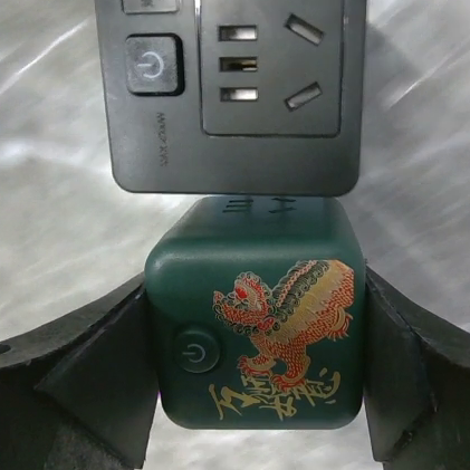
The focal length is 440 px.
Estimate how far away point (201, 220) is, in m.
0.122
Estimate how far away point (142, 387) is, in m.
0.114
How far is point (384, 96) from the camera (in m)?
0.172
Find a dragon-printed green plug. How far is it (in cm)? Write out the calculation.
Location: (255, 281)
Endpoints: (153, 312), (361, 314)
Span in the image = √((361 - 153)² + (314 - 312)²) = 208 px
True span ≈ 5.3 cm
Depth = focal length · true span / span in the image = 440 · 5.3 / 208 = 11.2 cm
